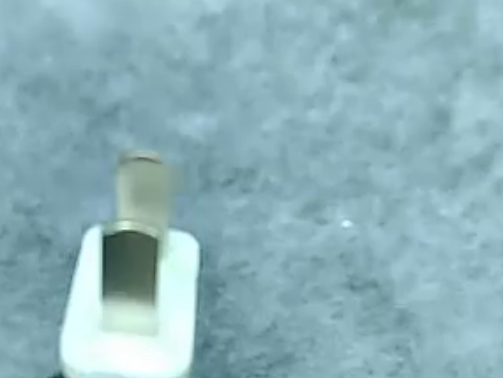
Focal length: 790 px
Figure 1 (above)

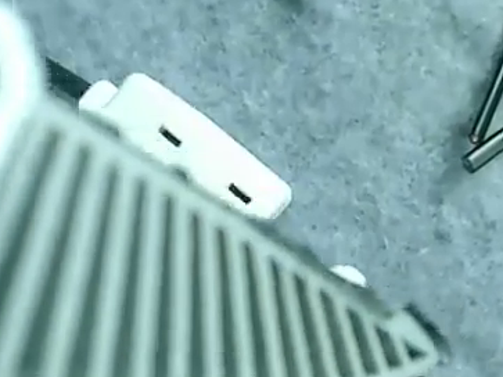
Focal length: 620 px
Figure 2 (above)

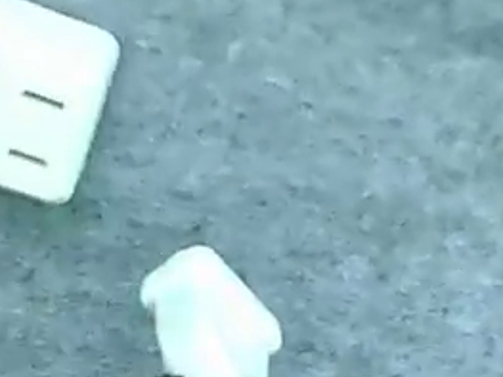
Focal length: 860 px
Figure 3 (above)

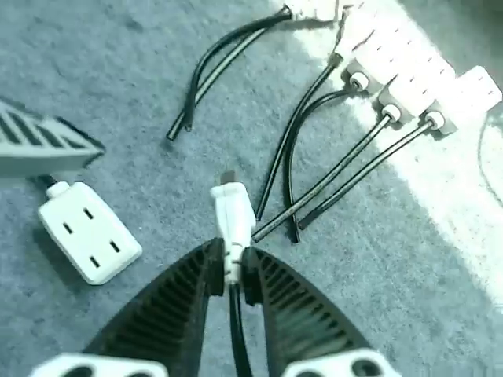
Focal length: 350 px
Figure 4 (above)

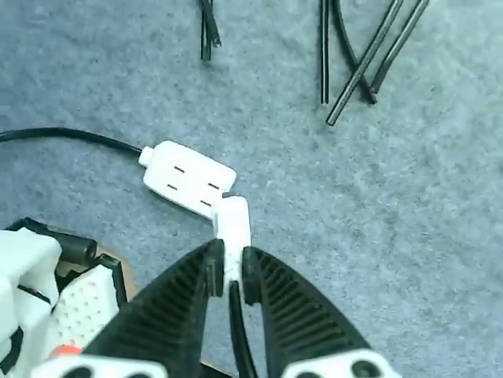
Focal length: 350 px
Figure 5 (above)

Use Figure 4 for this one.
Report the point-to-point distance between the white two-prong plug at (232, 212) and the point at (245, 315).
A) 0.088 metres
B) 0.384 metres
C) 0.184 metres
A

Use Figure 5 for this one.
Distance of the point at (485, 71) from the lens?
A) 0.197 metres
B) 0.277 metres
A

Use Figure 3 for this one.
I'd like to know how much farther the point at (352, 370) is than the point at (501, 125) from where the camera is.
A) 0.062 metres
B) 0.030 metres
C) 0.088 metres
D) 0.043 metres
B

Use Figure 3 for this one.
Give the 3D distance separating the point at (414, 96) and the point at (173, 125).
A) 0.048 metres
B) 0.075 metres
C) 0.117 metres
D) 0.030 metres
A

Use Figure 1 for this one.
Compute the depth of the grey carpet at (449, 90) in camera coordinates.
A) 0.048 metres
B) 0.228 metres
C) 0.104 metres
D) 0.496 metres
C

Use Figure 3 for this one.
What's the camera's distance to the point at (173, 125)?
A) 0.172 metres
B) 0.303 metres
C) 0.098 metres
A

